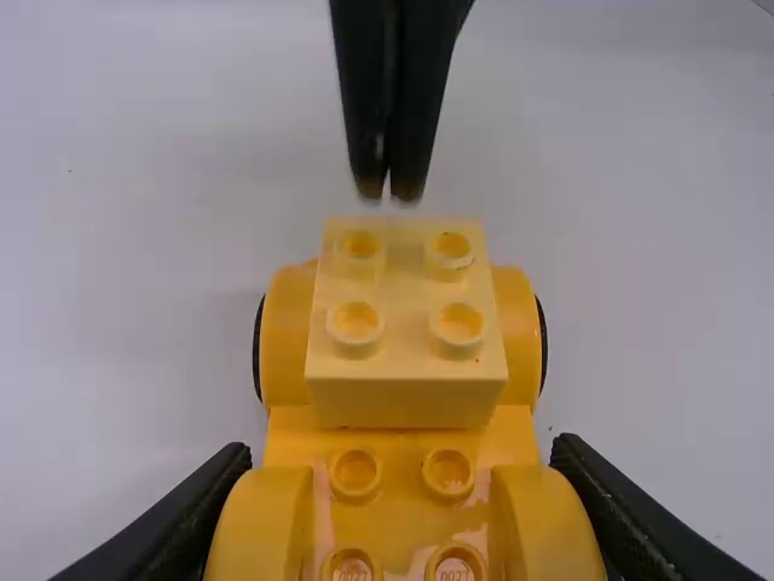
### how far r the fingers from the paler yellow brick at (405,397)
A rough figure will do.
roughly 0.02 m

